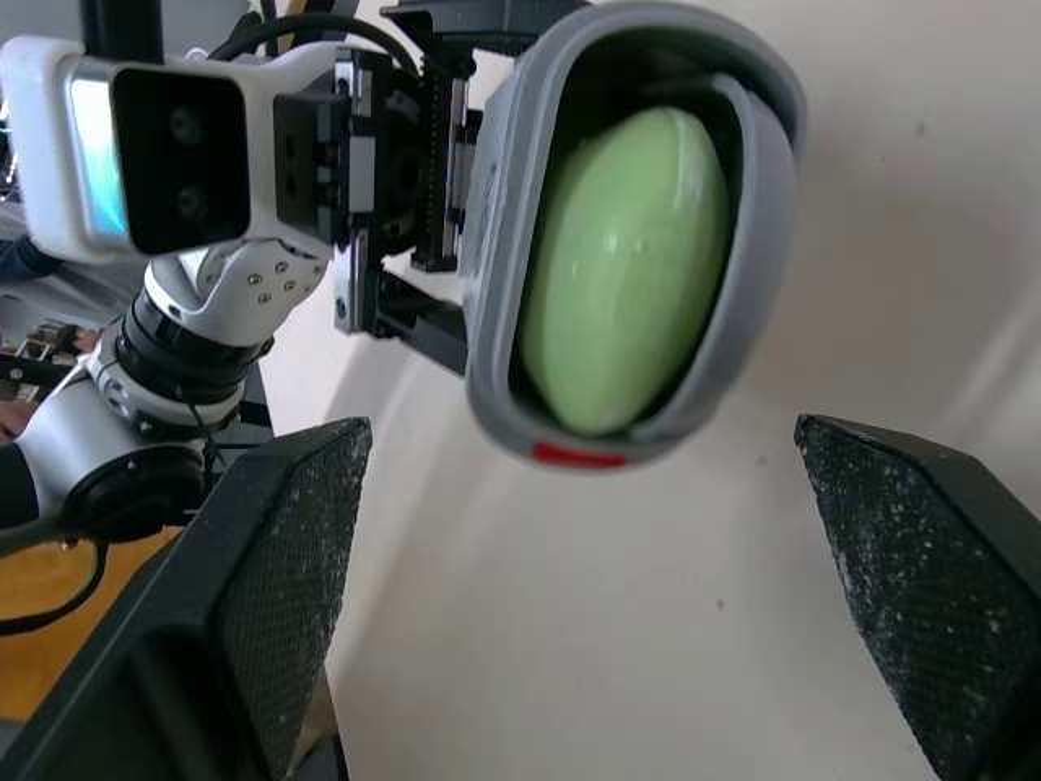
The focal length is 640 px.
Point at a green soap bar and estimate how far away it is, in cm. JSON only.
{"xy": [630, 244], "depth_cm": 7.1}
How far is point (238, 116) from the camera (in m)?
0.157
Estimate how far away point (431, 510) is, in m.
0.268
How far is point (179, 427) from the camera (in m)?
0.316
